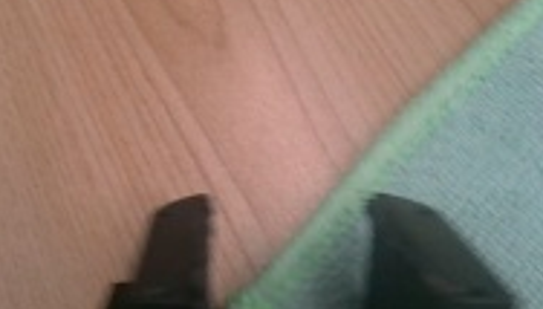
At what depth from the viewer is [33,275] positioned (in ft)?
0.363

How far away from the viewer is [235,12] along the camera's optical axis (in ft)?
0.462

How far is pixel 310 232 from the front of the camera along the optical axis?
118 mm

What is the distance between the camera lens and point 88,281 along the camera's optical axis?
11.1 cm

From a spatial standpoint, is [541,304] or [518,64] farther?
[518,64]

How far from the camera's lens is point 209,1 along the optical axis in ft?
0.466

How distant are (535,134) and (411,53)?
3.0 cm

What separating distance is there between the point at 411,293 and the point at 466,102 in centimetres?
6.7

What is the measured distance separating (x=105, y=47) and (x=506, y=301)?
0.097 m

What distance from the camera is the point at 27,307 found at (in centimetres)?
10.8

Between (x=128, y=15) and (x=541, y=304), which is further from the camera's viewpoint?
(x=128, y=15)

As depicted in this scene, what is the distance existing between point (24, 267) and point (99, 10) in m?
0.059

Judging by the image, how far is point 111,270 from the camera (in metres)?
0.112

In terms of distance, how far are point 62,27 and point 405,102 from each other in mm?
75

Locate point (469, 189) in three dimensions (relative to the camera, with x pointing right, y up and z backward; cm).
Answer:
(3.8, -0.7, -12.5)

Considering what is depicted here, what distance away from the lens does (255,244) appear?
11.7 cm

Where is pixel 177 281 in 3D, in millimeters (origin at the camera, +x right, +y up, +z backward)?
(-11, -15, -74)

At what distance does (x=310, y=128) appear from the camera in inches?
5.07

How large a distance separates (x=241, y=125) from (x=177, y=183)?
1.8 cm

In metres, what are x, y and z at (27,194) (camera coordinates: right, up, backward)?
(-0.047, -0.008, -0.118)
